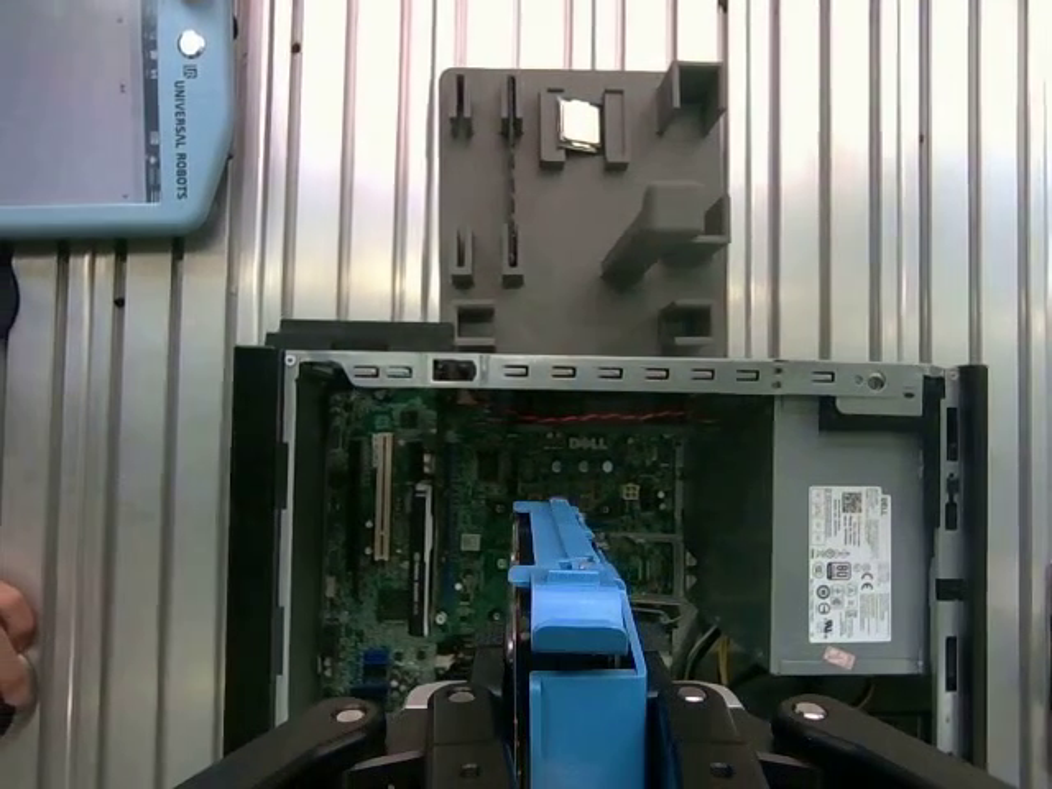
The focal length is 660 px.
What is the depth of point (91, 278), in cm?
46.7
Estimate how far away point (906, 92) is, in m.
0.503
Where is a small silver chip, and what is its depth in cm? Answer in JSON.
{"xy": [579, 115], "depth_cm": 46.8}
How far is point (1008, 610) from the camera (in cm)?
49.3
